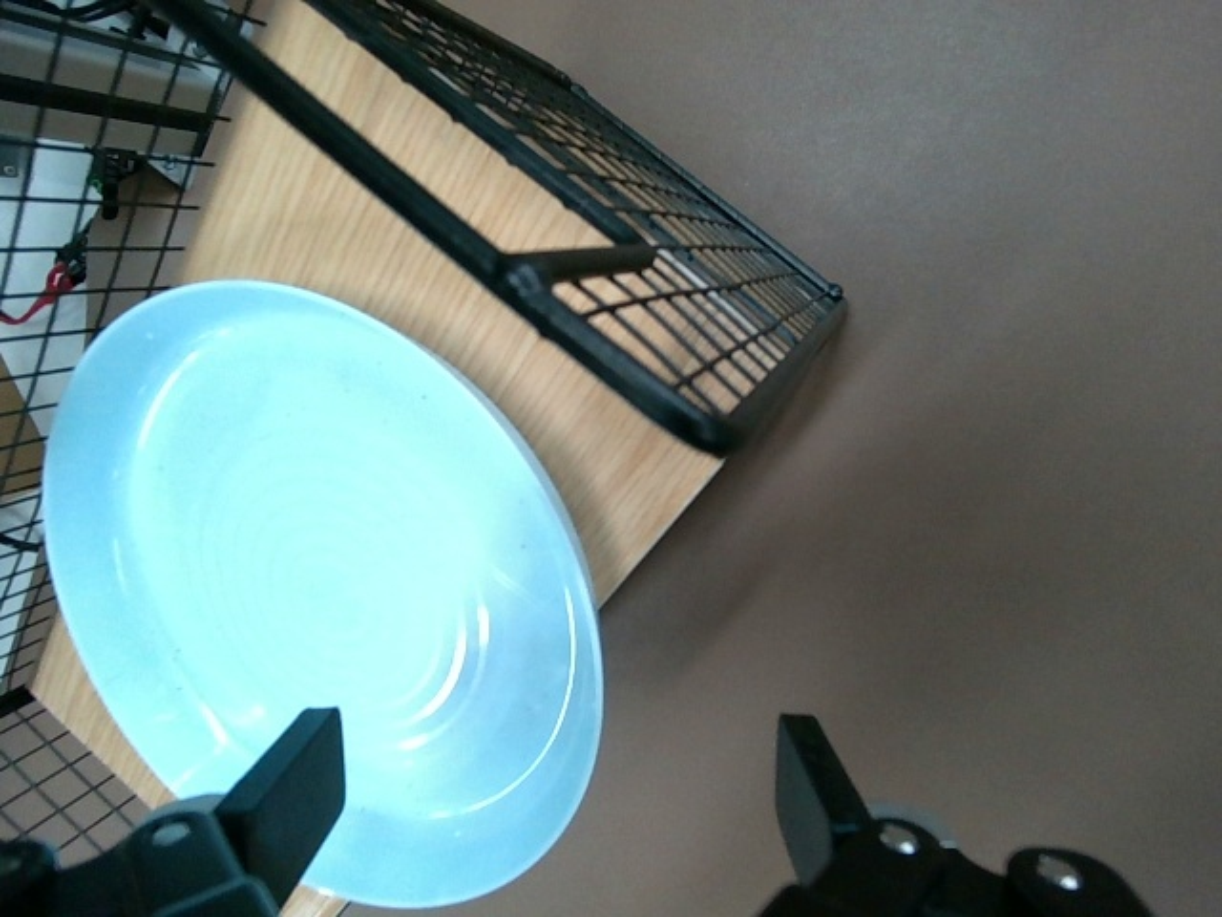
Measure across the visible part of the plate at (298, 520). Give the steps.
Real size ≈ 17.9 cm
Edges: (60, 406), (591, 771)
Size in pixels = √((591 - 60)² + (771 - 406)²) = 644 px
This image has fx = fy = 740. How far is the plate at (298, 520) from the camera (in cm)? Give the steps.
Distance = focal length × real size / size in pixels = 740 × 17.9 / 644 = 20.6 cm
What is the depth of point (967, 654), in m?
0.325
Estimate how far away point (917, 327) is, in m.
0.298
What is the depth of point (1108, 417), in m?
0.283
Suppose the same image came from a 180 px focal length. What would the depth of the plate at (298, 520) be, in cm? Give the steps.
Distance = focal length × real size / size in pixels = 180 × 17.9 / 644 = 5.0 cm
